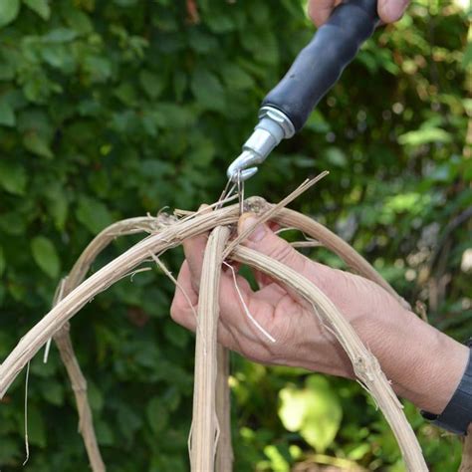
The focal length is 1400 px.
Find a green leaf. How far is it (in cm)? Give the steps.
Location: (312, 411)
Edges: (293, 386), (328, 445)
Span in pixels = sqrt((328 - 293)**2 + (445 - 386)**2) = 69 px
Real span ~ 6.5 cm
Depth = focal length * real span / span in pixels = 1400 * 6.5 / 69 = 131.9 cm
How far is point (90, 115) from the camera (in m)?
0.930
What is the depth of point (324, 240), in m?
0.658
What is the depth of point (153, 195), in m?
0.972
